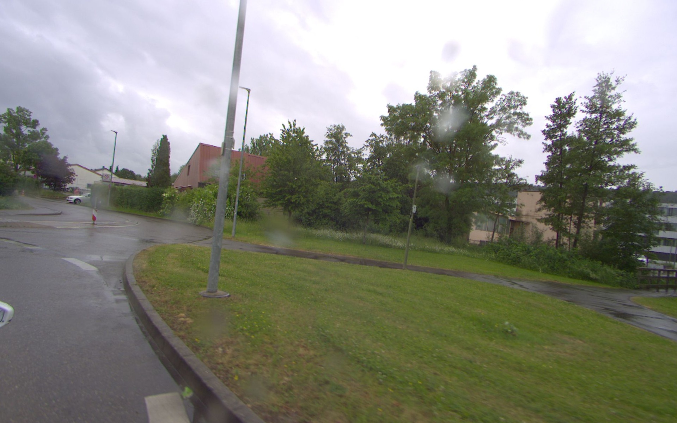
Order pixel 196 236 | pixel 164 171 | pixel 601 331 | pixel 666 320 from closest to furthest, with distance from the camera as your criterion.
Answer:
pixel 601 331 < pixel 666 320 < pixel 196 236 < pixel 164 171

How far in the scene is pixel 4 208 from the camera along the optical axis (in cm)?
2043

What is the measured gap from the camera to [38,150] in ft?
177

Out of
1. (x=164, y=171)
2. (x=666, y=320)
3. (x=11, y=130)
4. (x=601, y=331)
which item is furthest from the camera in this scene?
(x=11, y=130)

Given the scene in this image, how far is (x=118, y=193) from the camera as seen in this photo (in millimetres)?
37414

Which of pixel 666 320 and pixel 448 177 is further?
pixel 448 177

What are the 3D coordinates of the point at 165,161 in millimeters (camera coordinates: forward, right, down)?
(34002, -17060, -5556)

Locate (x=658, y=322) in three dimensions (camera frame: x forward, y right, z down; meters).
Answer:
(9.58, 8.76, 2.69)

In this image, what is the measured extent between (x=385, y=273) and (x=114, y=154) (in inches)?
1508

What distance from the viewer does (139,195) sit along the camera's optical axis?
34.7 metres

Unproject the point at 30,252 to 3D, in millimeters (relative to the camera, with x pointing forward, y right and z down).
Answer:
(7832, -6976, 695)

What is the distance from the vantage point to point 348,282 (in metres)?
8.85

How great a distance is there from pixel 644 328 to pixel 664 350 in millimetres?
2891

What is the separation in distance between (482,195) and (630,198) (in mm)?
10969

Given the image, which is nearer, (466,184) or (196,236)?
(196,236)

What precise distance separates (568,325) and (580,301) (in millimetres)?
5957

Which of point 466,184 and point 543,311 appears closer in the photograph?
point 543,311

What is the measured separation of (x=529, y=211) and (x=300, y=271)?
6512cm

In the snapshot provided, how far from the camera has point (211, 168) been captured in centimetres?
3381

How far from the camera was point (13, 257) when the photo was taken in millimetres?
7012

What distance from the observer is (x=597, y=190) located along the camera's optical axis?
77.6 feet

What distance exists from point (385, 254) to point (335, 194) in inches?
453

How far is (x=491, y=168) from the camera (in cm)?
2655
